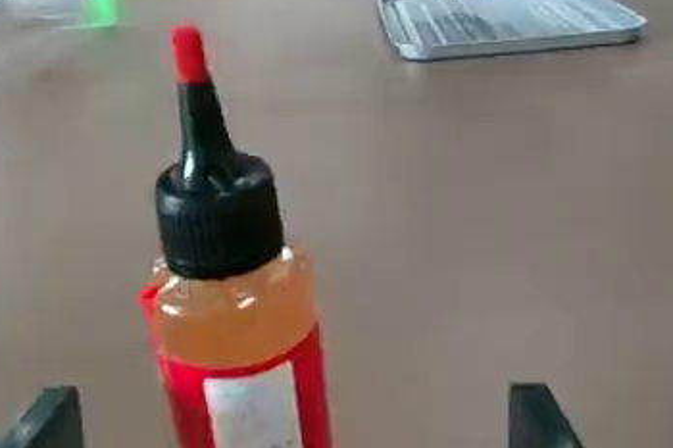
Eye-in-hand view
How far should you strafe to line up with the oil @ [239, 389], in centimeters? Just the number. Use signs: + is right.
-1.0

